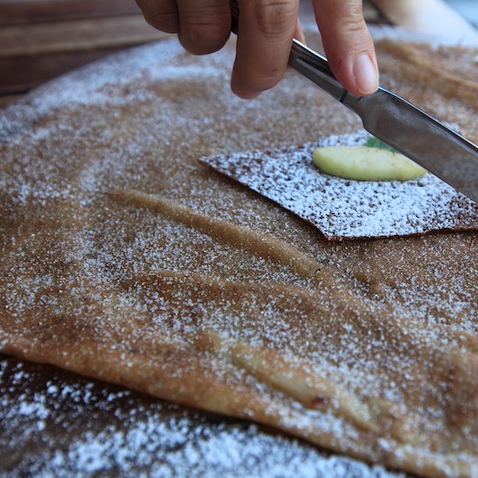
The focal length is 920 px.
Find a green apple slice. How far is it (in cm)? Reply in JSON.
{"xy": [366, 163], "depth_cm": 29.9}
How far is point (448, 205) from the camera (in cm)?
28.8
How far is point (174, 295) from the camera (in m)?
0.26
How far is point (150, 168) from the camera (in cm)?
31.7
